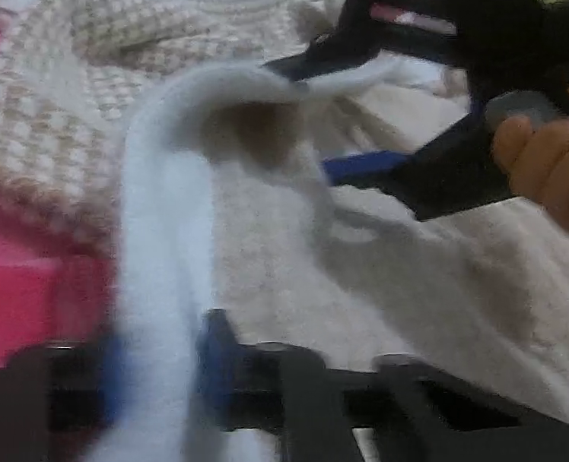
What's the distance to the beige-and-white checked knit at pixel 44,114 from the camera position? (Unit: inches)
Answer: 8.5
As seen in the photo, which lies farther from the camera: pixel 139,2 or pixel 297,382?
Answer: pixel 139,2
What's the distance between pixel 139,2 and pixel 433,41? (Unit: inches)
Answer: 7.5
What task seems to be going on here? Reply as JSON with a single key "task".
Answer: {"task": "handling fabric or clothing with a gripper"}
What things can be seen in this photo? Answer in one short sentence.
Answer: There is a pale strip of cloth, beige fabric, a checked textile, something bright pink, dark gripper parts and part of a hand.
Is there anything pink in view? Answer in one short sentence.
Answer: Yes, there is something bright pink at the left side.
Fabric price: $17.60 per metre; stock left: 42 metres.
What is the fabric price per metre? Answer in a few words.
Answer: $17.60 per metre
